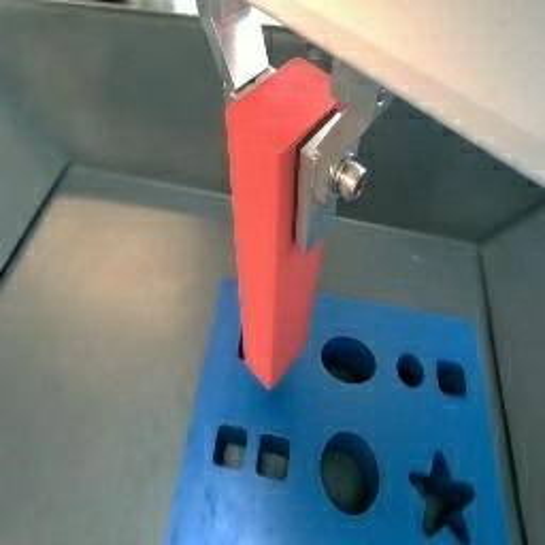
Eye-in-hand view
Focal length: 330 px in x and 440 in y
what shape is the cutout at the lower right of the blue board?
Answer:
a five-pointed star
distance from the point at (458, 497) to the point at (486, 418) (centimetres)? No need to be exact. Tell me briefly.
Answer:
Roughly 5 cm in a straight line.
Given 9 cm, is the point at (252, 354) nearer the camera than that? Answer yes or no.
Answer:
no
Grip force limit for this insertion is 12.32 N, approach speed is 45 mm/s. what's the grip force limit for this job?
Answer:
The grip force limit is 12.32 N.
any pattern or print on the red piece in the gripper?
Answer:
No, its surface looks plain with no visible pattern or print.
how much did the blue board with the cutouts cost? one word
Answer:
Unknown
